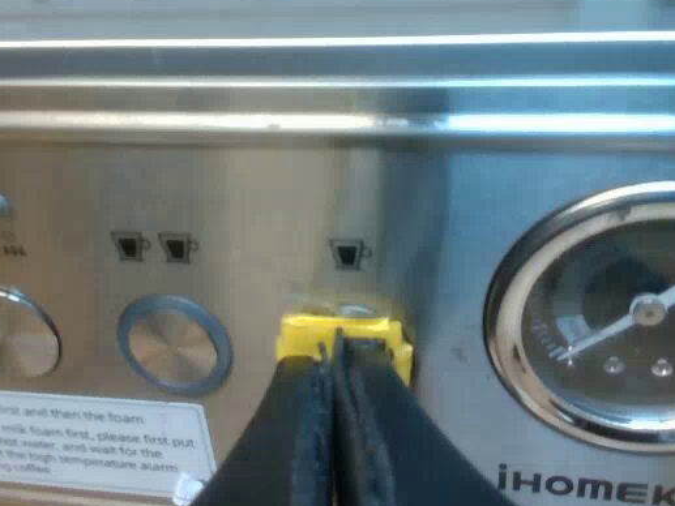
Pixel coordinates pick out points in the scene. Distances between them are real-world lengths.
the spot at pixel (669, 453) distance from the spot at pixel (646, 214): 0.059 m
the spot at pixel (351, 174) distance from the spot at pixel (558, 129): 0.043 m
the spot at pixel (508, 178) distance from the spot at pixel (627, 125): 0.025 m
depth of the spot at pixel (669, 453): 0.186 m
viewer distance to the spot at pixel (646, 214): 0.165 m
